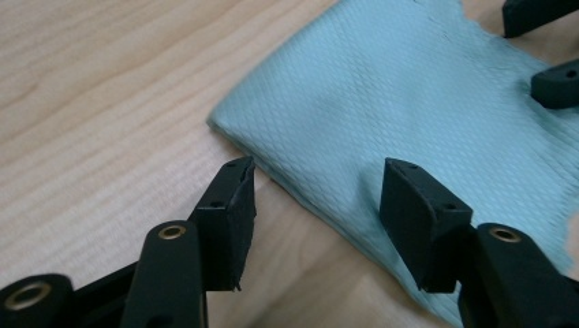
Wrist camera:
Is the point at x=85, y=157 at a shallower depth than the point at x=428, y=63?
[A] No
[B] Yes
B
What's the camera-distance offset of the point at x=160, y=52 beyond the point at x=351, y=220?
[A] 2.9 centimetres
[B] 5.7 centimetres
A
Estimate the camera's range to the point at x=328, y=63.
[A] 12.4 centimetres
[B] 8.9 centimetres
A
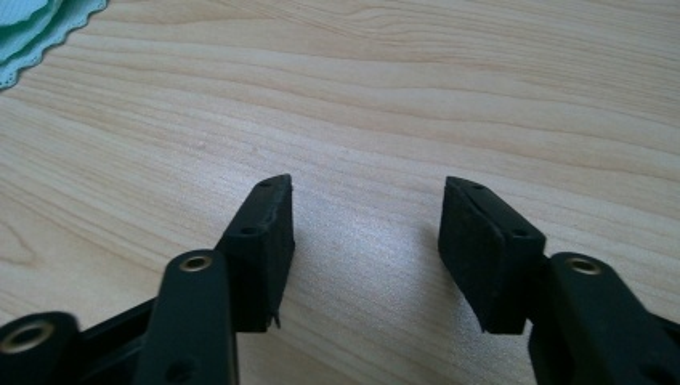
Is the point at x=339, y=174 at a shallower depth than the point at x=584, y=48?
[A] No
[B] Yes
B
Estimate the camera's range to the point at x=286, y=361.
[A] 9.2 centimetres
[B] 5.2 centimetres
A
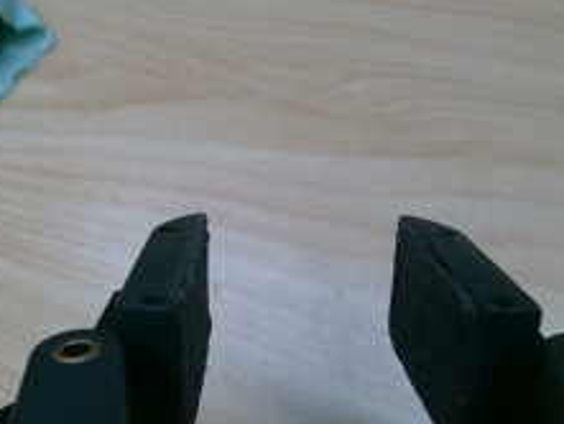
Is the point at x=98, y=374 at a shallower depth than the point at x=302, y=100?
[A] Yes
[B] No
A
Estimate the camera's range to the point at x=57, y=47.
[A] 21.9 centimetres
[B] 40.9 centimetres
A
